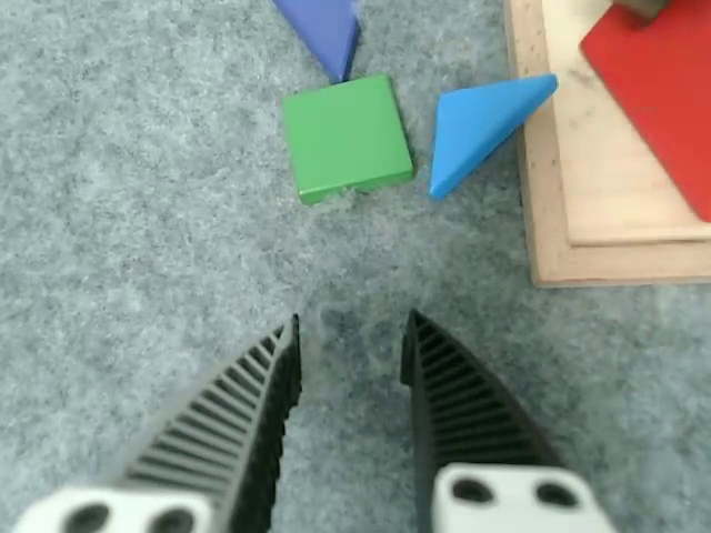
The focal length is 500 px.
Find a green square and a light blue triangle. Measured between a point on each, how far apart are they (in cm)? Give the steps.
Green square: at (344, 136), depth ≈ 15.4 cm
Light blue triangle: at (483, 117), depth ≈ 14.6 cm
Difference in the image plane ≈ 4.1 cm
Depth difference = 15.4 − 14.6 = 0.8 cm
Total distance = √(difference in the image plane² + depth difference²) = √(4.1² + 0.8²) = 4.2 cm
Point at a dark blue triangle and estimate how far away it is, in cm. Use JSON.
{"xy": [322, 28], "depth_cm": 16.5}
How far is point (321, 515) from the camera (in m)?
0.141
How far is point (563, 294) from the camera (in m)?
0.149
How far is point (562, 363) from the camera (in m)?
0.144
